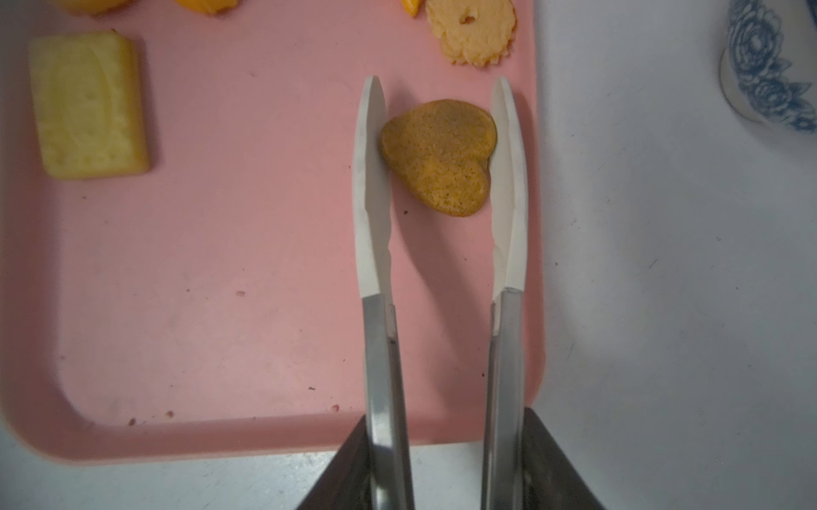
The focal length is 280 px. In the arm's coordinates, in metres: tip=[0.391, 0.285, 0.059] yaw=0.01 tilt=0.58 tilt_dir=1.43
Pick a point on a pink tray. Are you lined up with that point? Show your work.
Pink tray: pixel (183, 315)
Going straight down, the gripper lands at: (421, 396)
Error right in the picture ≈ -0.106 m
Error up in the picture ≈ 0.032 m
Picture right, in the arm's axes = (cos(yaw), sin(yaw)) = (cos(0.01), sin(0.01)) = (1.000, 0.010)
Picture up, in the arm's axes = (-sin(yaw), cos(yaw)) = (-0.010, 1.000)
Move = error right × picture right + error up × picture up = -0.106 × (1.000, 0.010) + 0.032 × (-0.010, 1.000) = (-0.106, 0.031) m
Target = tip + move = (0.391, 0.285) + (-0.106, 0.031) = (0.285, 0.316) m
Length of the move = √((-0.106)² + 0.031²) = 0.110 m
Lined up (within 0.02 m)? 0.110 ≥ 0.02, so no
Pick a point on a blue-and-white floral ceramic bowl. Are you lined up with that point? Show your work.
Blue-and-white floral ceramic bowl: pixel (755, 55)
Going straight down, the gripper lands at: (421, 396)
Error right in the picture ≈ 0.147 m
Error up in the picture ≈ 0.147 m
Picture right, in the arm's axes = (cos(yaw), sin(yaw)) = (cos(0.01), sin(0.01)) = (1.000, 0.010)
Picture up, in the arm's axes = (-sin(yaw), cos(yaw)) = (-0.010, 1.000)
Move = error right × picture right + error up × picture up = 0.147 × (1.000, 0.010) + 0.147 × (-0.010, 1.000) = (0.146, 0.148) m
Target = tip + move = (0.391, 0.285) + (0.146, 0.148) = (0.537, 0.433) m
Length of the move = √(0.146² + 0.148²) = 0.208 m
Lined up (within 0.02 m)? 0.208 ≥ 0.02, so no
